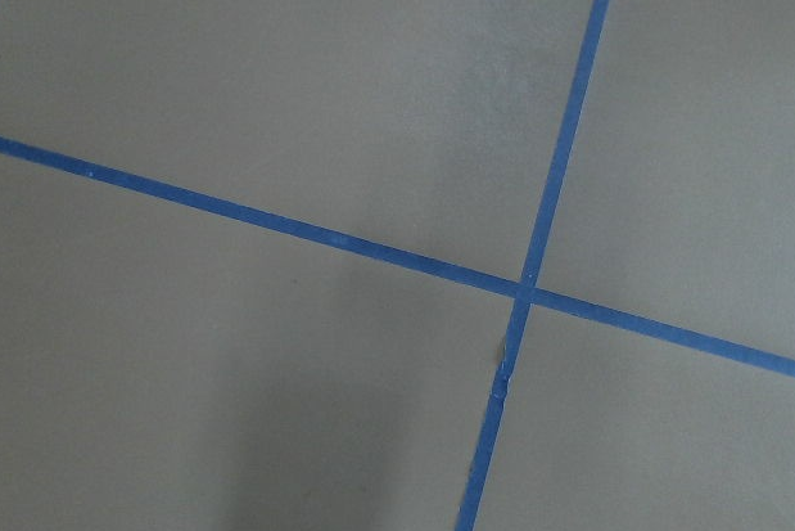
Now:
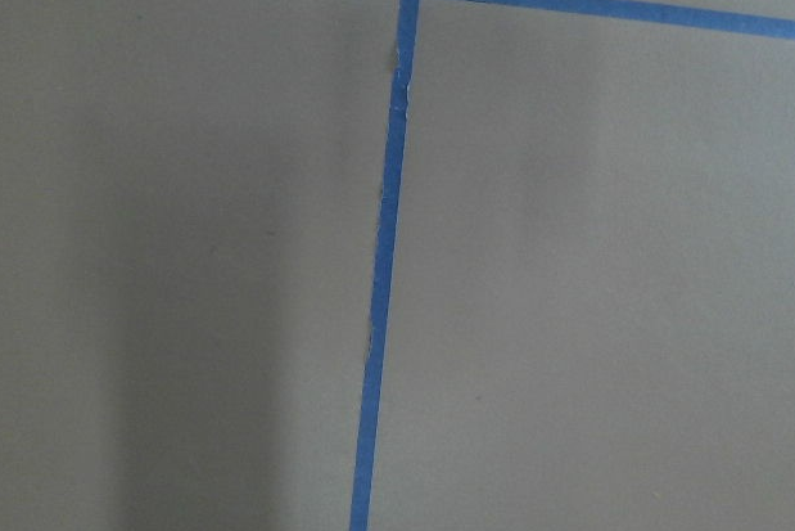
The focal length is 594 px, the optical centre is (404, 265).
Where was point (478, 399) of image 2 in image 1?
out of view
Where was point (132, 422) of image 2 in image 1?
out of view
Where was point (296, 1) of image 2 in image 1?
[425, 290]
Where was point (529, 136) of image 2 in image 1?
[613, 443]
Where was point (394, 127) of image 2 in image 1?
[491, 412]
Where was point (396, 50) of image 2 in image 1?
[503, 345]
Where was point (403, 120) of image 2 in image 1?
[501, 407]
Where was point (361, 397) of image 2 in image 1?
out of view
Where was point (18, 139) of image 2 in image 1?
[167, 362]
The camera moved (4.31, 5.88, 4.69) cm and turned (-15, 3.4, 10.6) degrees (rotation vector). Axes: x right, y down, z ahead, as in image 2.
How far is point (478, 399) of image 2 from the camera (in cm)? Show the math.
In image 1: out of view, so can't triangulate
Depth by eye ≈ 34.0 cm
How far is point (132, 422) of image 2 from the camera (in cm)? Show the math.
In image 1: out of view, so can't triangulate
Depth by eye ≈ 33.2 cm
